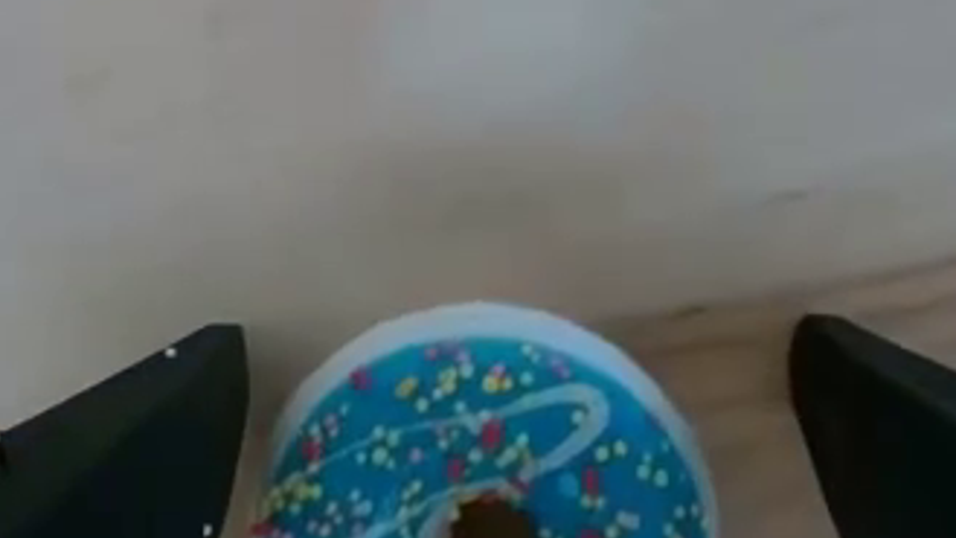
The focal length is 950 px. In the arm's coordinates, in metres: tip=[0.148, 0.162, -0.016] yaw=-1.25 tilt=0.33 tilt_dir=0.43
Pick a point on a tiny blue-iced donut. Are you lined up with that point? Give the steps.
Tiny blue-iced donut: pixel (480, 530)
Where the gripper would land: (529, 373)
Gap right in the image ≈ -0.005 m
Gap up in the image ≈ -0.009 m
Image right, in the arm's axes = (cos(yaw), sin(yaw)) = (cos(-1.25), sin(-1.25)) = (0.315, -0.949)
Image up, in the arm's axes = (-sin(yaw), cos(yaw)) = (0.949, 0.315)
Move = gap right × image right + gap up × image up = -0.005 × (0.315, -0.949) + (-0.009) × (0.949, 0.315) = (-0.010, 0.002) m
Target = tip + move = (0.148, 0.162) + (-0.010, 0.002) = (0.138, 0.164) m
Length of the move = √((-0.010)² + 0.002²) = 0.010 m
Lined up (within 0.02 m)? 0.010 < 0.02, so yes
